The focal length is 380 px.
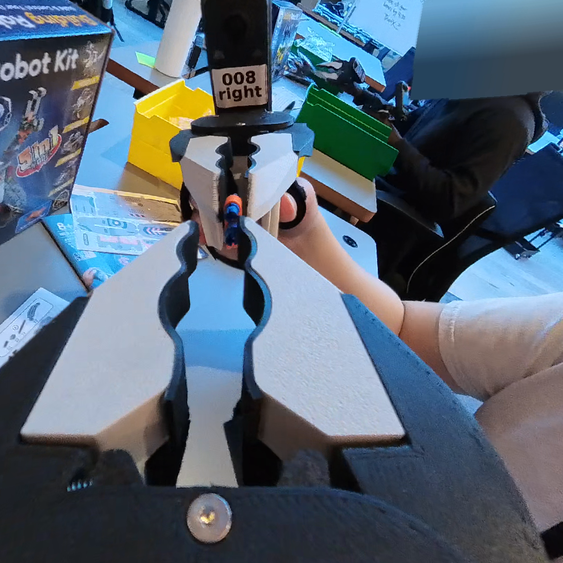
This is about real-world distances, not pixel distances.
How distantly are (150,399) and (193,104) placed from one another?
73.7 cm

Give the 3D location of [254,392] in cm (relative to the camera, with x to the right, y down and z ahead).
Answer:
(-0.6, 2.1, 7.3)

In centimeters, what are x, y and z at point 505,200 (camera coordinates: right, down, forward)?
(71.8, -27.7, 138.4)

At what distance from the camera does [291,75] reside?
1477 millimetres

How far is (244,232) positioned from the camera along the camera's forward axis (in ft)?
0.399

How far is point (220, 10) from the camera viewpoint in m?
0.223

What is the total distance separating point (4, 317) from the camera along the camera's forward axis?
0.315 metres

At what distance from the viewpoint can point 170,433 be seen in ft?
0.251

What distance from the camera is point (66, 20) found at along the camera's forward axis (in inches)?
11.11

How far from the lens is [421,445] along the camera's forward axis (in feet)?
0.227

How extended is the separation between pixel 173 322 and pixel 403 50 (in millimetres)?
4017

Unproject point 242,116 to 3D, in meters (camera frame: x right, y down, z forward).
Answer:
(-0.032, -0.121, 0.264)

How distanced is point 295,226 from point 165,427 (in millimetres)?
240

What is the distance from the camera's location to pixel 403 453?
2.66 inches

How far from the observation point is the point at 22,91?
0.255 m
